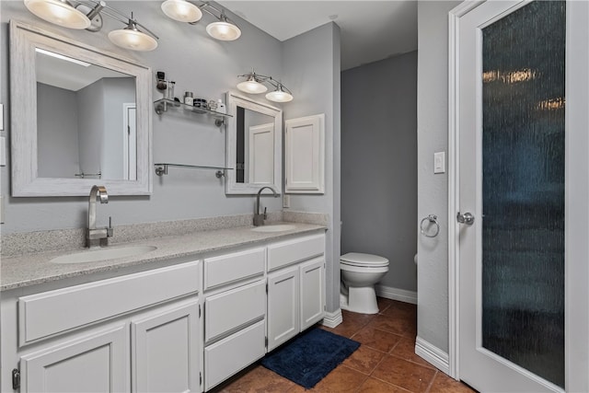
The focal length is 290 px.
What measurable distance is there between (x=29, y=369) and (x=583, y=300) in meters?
2.03

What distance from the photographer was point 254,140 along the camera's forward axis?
8.00 ft

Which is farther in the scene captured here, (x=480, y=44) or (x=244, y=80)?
(x=244, y=80)

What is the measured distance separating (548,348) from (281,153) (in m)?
2.14

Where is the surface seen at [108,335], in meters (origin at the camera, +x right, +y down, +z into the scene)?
(-0.72, 0.53, 1.12)

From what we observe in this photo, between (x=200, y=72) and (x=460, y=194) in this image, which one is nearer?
(x=460, y=194)

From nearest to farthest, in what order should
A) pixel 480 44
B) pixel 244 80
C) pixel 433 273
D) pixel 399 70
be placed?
pixel 480 44
pixel 433 273
pixel 244 80
pixel 399 70

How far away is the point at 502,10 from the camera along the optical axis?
1465 mm

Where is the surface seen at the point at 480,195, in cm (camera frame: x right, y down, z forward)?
(101, -1, 158)

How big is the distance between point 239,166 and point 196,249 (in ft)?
3.45

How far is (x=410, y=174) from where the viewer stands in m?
2.89

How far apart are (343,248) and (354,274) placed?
2.78 ft

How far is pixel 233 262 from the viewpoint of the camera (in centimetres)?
158

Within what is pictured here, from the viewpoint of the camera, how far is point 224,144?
2.22m

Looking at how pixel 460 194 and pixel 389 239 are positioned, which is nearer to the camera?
pixel 460 194

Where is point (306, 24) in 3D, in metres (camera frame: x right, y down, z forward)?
(0.10, -1.45, 2.44)

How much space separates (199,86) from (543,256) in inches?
86.9

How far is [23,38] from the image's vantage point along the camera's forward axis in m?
1.30

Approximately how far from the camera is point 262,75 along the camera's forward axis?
252 centimetres

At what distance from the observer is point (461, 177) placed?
1667mm

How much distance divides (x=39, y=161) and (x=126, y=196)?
0.42 meters

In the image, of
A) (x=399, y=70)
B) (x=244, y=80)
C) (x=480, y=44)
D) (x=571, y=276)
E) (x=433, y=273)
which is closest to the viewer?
(x=571, y=276)

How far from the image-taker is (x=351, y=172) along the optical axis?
131 inches
